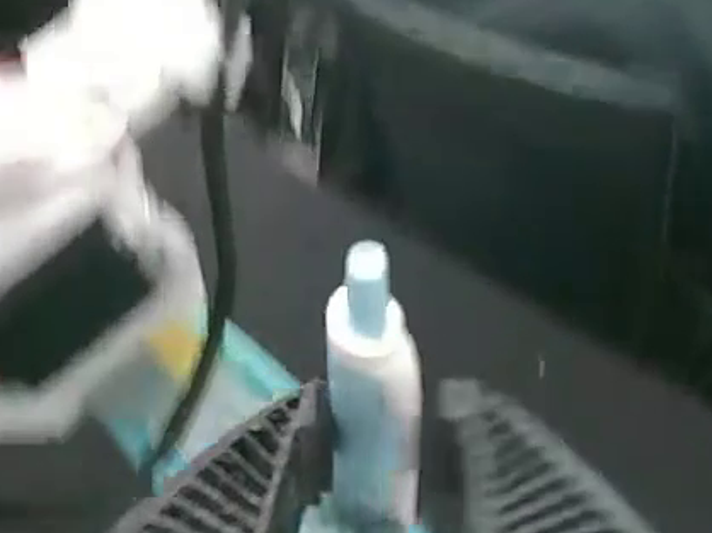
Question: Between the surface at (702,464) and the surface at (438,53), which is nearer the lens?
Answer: The surface at (702,464).

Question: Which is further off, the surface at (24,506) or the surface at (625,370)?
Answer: The surface at (625,370).

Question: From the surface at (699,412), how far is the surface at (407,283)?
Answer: 203 mm.

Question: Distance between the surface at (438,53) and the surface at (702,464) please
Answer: 362 mm.

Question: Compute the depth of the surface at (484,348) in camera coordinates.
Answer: 487 mm.

